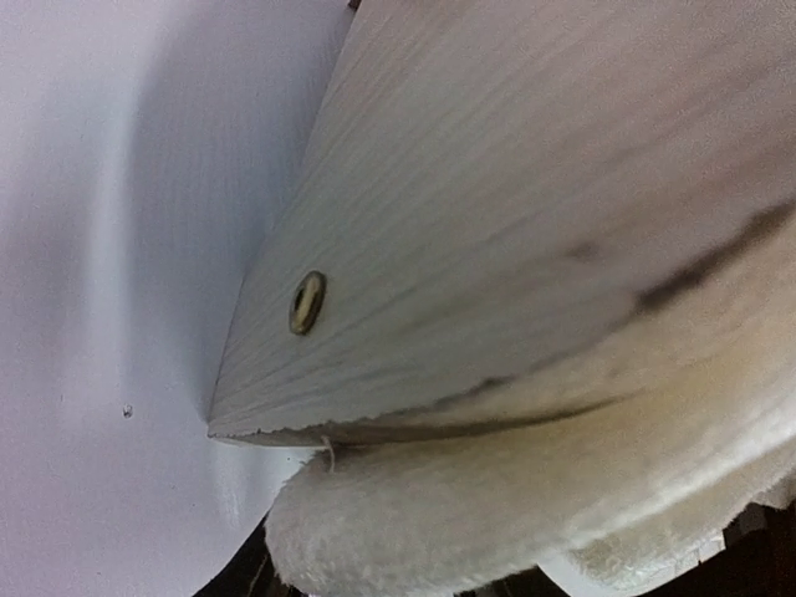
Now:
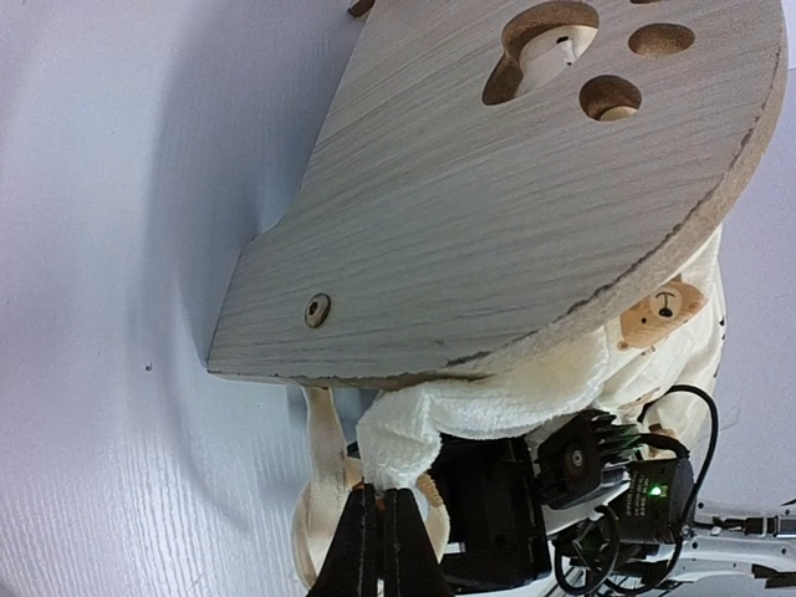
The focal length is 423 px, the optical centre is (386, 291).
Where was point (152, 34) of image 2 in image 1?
[128, 38]
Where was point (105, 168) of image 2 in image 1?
[71, 175]
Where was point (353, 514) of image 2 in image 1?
on the gripper
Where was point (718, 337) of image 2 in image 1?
out of view
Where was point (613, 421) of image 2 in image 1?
out of view
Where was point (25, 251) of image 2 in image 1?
out of view
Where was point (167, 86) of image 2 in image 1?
[146, 84]
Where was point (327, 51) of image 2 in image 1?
[335, 40]
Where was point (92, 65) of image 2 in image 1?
[61, 73]
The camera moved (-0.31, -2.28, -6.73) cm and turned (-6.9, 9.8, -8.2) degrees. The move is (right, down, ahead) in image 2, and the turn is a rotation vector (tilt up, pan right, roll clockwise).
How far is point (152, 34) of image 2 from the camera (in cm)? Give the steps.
Same point in image 1: (128, 38)
Lens distortion: too large to triangulate
Depth ≈ 19.8 cm
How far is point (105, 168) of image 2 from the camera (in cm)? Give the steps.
Same point in image 1: (71, 175)
Lens distortion: too large to triangulate
Depth ≈ 17.7 cm
